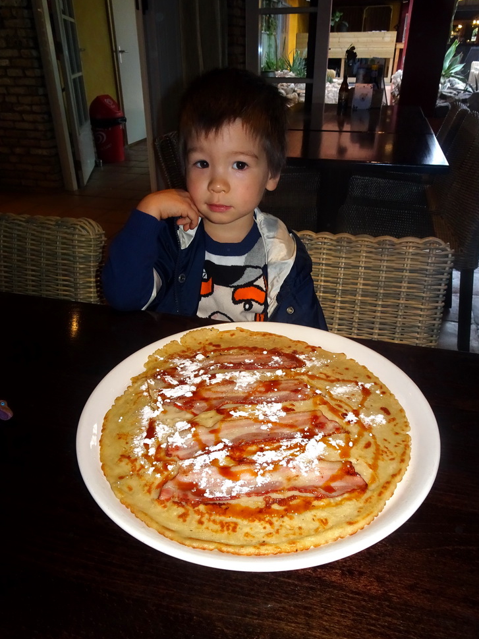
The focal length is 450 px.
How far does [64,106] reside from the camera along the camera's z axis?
4704mm

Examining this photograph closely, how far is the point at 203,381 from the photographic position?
2.80ft

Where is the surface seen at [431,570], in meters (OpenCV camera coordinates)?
(0.23, 0.30, 0.53)

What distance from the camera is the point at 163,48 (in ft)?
12.9

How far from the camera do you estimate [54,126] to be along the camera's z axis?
476cm

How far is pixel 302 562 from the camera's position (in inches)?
20.0

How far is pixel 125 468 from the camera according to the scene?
673 mm

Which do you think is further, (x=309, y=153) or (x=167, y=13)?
(x=167, y=13)

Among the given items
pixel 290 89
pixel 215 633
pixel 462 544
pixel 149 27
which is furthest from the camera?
pixel 290 89

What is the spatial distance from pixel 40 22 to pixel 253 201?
14.5ft

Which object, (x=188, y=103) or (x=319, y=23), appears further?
(x=319, y=23)

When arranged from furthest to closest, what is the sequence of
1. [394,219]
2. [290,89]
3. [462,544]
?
[290,89], [394,219], [462,544]

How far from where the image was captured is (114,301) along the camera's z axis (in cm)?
116

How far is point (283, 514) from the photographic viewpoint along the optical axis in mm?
606

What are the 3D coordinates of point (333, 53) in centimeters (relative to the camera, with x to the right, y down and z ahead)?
(237, -668, 1133)

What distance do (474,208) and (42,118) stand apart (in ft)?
14.1

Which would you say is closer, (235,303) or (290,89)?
(235,303)

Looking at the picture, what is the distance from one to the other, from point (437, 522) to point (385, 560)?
0.10 m

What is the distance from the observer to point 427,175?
2.46 meters

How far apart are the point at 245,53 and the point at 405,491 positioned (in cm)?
513

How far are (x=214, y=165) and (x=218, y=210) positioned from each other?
112mm

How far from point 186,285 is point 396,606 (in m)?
0.97

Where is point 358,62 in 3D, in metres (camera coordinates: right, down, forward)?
(0.87, -1.89, 3.32)
